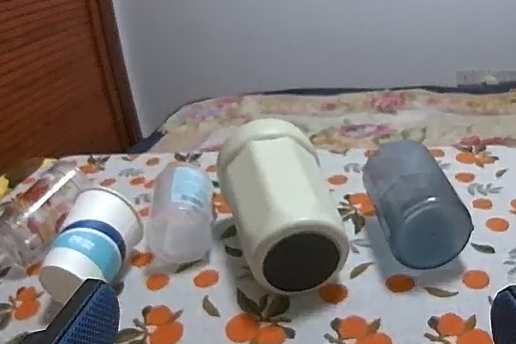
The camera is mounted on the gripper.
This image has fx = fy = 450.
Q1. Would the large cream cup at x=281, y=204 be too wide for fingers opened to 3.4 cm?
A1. Yes.

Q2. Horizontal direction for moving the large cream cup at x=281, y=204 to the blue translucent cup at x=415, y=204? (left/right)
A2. Right.

